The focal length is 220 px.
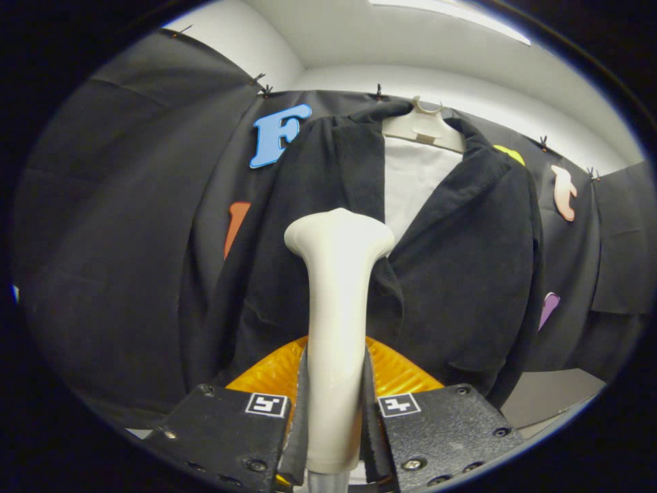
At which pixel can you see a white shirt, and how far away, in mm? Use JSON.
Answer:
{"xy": [411, 185], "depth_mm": 253}

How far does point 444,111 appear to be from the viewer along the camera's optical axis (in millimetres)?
704

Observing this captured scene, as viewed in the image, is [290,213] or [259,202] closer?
[290,213]

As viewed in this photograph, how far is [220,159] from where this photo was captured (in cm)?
77.5

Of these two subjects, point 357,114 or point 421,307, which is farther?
point 357,114

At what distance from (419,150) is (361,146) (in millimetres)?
83

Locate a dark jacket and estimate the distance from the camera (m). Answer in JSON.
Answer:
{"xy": [469, 274], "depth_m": 0.206}

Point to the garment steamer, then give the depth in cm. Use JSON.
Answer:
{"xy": [336, 322], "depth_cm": 11.7}

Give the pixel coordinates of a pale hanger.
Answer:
(422, 127)

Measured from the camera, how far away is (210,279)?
728 mm

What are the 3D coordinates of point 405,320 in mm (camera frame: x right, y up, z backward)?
(77, -86, -201)

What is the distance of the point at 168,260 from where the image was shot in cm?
62.6

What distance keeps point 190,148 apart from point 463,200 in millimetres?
867

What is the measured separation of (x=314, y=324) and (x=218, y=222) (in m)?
0.77

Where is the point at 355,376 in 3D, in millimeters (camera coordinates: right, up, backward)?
(13, -78, -96)

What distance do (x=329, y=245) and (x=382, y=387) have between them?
102mm

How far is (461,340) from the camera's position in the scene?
18.1 cm

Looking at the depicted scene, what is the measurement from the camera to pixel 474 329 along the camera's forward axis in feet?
0.60

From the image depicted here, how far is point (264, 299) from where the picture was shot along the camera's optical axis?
0.776 ft

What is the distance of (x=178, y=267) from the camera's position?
671mm

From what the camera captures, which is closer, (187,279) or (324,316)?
(324,316)
